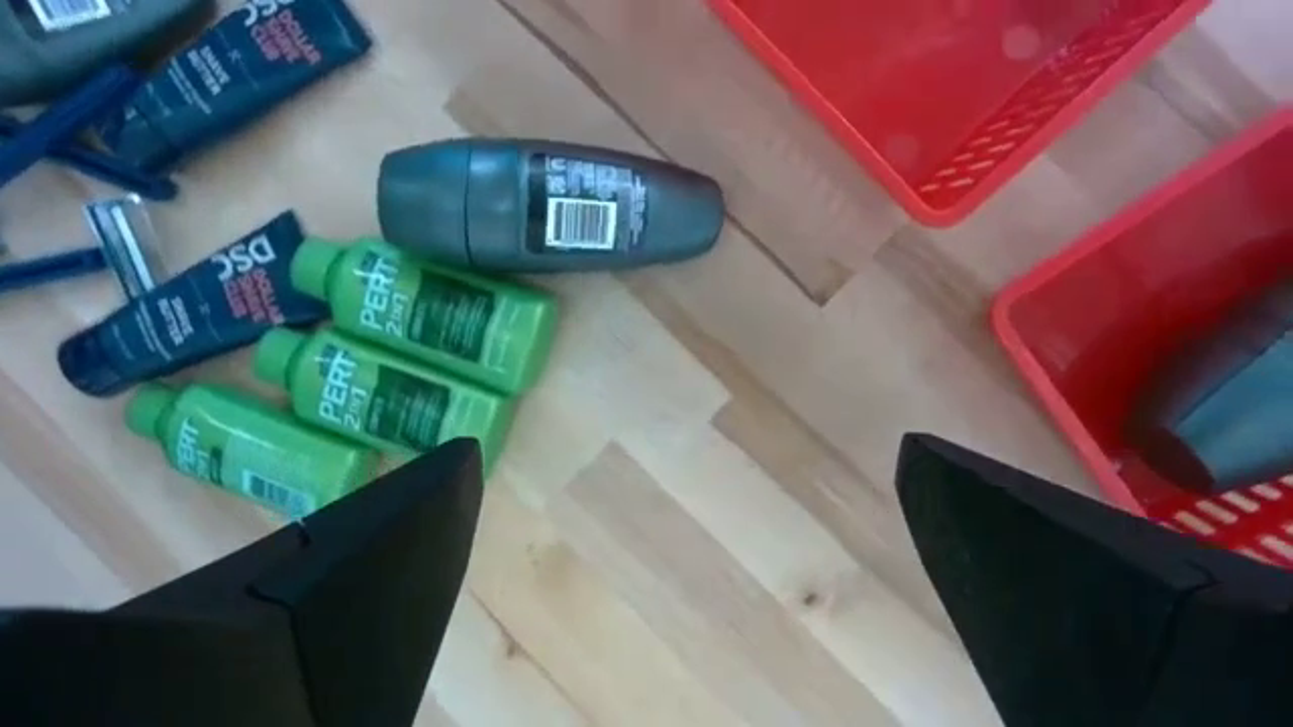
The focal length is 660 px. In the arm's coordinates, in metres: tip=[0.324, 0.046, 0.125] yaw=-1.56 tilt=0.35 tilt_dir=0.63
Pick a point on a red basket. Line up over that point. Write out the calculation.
Red basket: pixel (1132, 384)
Where the gripper would land: (749, 386)
Gap right in the image ~ 0.127 m
Gap up in the image ~ 0.003 m
Image right, in the arm's axes = (cos(yaw), sin(yaw)) = (cos(-1.56), sin(-1.56)) = (0.011, -1.000)
Image up, in the arm's axes = (-sin(yaw), cos(yaw)) = (1.000, 0.011)
Move = gap right * image right + gap up * image up = 0.127 * (0.011, -1.000) + 0.003 * (1.000, 0.011) = (0.004, -0.127) m
New position = tip + move = (0.324, 0.046) + (0.004, -0.127) = (0.328, -0.081) m
Distance to move = sqrt(0.004**2 + (-0.127)**2) = 0.127 m
Lined up already (within 0.02 m)? 0.127 >= 0.02, so no
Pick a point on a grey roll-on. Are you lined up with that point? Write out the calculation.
Grey roll-on: pixel (548, 202)
Where the gripper would land: (749, 386)
Gap right in the image ~ -0.061 m
Gap up in the image ~ 0.062 m
Image right, in the arm's axes = (cos(yaw), sin(yaw)) = (cos(-1.56), sin(-1.56)) = (0.011, -1.000)
Image up, in the arm's axes = (-sin(yaw), cos(yaw)) = (1.000, 0.011)
Move = gap right * image right + gap up * image up = -0.061 * (0.011, -1.000) + 0.062 * (1.000, 0.011) = (0.061, 0.062) m
New position = tip + move = (0.324, 0.046) + (0.061, 0.062) = (0.385, 0.108) m
Distance to move = sqrt(0.061**2 + 0.062**2) = 0.087 m
Lined up (within 0.02 m)? 0.087 >= 0.02, so no
